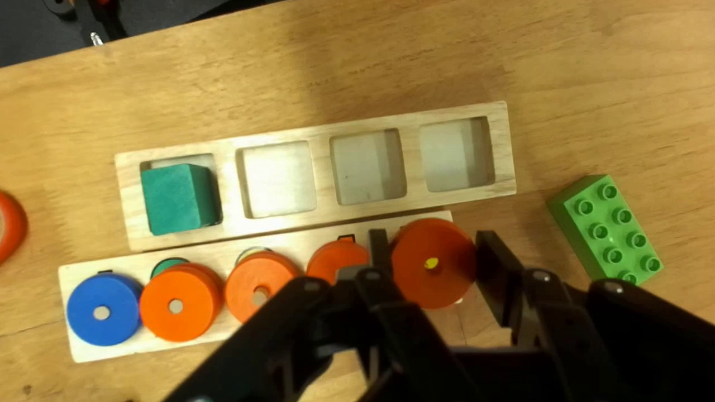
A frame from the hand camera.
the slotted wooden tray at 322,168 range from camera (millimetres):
223
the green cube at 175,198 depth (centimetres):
19.5
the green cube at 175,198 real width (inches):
1.4
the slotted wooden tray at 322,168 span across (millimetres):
53
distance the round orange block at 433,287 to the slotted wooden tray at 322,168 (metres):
0.098
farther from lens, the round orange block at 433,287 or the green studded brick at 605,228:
green studded brick
